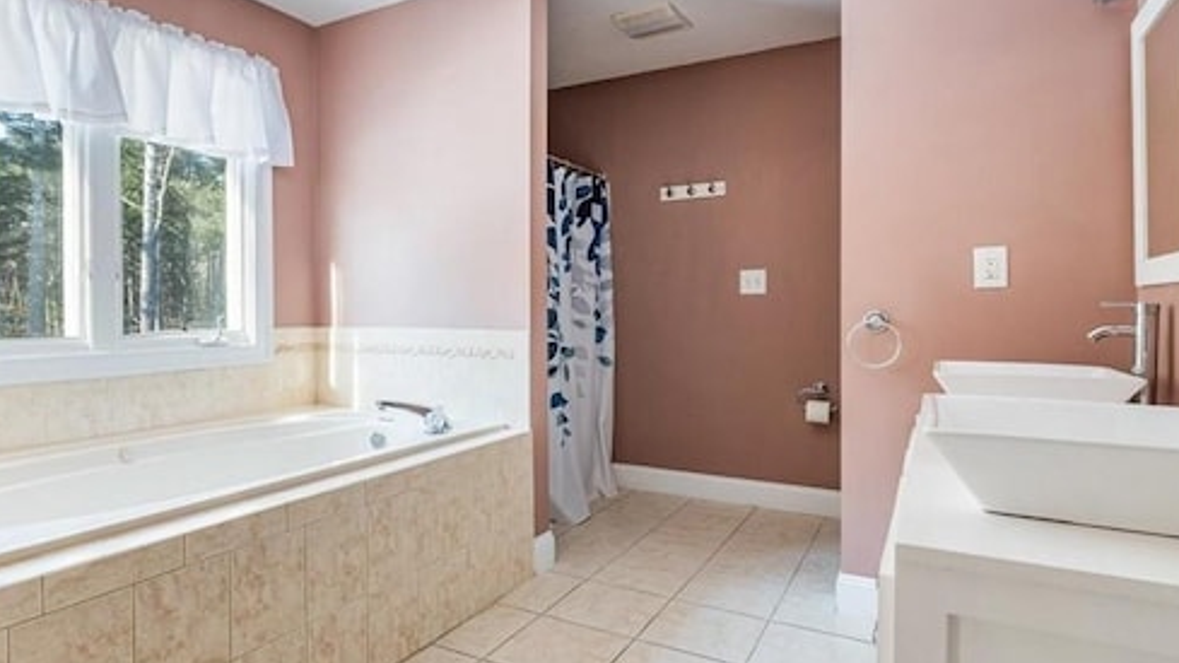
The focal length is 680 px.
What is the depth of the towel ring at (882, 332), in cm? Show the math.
Opposite edges: (842, 339), (903, 339)
Real size ≈ 19.7 cm
Size in the image = 903 - 842 = 61 px
Distance = focal length * real size / size in the image = 680 * 19.7 / 61 = 219.6 cm
